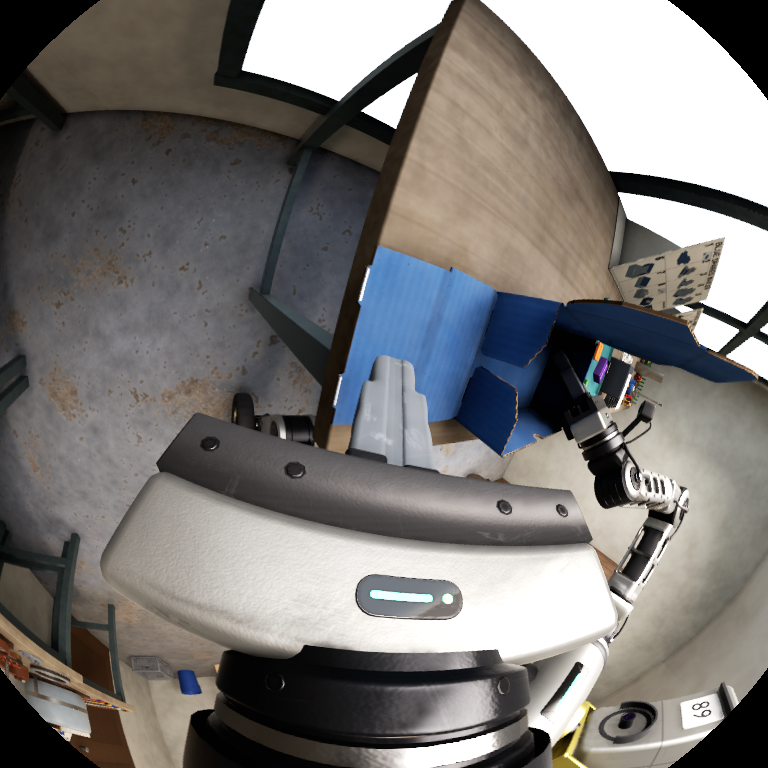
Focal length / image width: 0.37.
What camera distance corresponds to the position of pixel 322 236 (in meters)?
0.875

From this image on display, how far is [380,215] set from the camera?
7.54 inches

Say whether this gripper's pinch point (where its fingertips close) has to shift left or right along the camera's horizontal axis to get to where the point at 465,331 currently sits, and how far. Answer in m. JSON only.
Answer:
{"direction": "right", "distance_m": 0.068}

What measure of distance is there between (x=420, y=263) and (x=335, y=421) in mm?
124

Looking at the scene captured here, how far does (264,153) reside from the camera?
0.645m

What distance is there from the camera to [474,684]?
0.022 metres

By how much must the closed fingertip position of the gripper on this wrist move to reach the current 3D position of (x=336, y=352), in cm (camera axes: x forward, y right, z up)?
(8.0, -4.2, 2.0)

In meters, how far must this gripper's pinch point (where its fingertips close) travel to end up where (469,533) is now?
0.106

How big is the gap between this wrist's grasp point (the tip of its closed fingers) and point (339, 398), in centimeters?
5.2

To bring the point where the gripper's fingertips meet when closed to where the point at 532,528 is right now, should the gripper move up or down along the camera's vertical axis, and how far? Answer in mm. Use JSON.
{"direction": "down", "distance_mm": 41}

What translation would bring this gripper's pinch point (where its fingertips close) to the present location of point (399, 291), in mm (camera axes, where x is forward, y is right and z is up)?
(31, 7, 56)

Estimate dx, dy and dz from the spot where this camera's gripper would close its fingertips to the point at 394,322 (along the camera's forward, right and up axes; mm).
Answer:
(39, 4, 36)

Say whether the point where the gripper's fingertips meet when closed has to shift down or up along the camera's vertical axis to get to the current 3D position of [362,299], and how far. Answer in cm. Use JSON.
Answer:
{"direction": "up", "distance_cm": 4.6}

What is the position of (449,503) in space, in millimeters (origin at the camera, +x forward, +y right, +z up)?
(60, 15, -27)

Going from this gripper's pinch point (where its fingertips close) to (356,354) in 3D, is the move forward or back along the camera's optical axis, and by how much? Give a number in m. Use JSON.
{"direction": "forward", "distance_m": 0.031}

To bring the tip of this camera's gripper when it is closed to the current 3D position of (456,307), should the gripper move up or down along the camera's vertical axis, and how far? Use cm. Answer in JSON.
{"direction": "up", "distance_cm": 5.7}

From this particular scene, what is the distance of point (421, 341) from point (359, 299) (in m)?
0.067

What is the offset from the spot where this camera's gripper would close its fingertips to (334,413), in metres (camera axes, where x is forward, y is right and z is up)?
(0.041, -0.037, -0.025)

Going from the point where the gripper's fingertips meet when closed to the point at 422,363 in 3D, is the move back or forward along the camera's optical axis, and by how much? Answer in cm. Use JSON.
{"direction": "forward", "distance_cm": 7.4}

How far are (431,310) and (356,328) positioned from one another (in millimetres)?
65
